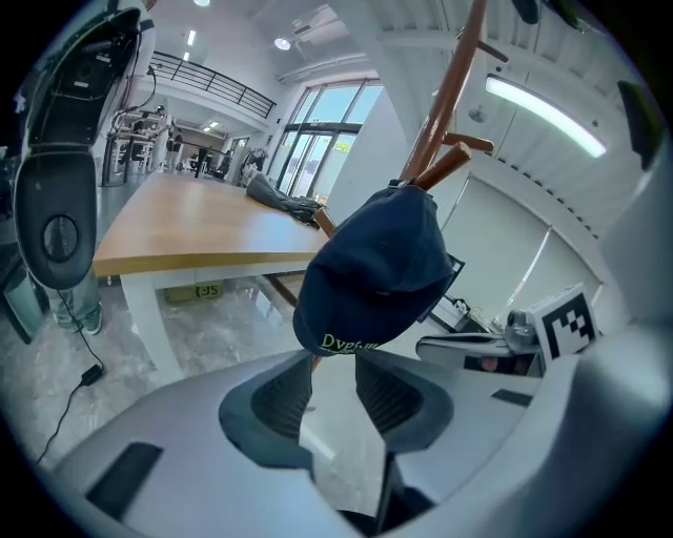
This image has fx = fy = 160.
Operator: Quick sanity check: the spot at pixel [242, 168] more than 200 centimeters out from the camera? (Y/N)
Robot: Y
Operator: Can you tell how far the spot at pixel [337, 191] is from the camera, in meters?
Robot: 3.28 meters
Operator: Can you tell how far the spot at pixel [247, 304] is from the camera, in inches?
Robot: 46 inches
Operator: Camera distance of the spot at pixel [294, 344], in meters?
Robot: 1.08 meters
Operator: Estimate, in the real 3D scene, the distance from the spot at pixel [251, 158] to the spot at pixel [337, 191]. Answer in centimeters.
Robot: 383 centimeters
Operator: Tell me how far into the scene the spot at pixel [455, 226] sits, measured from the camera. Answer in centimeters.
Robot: 233 centimeters
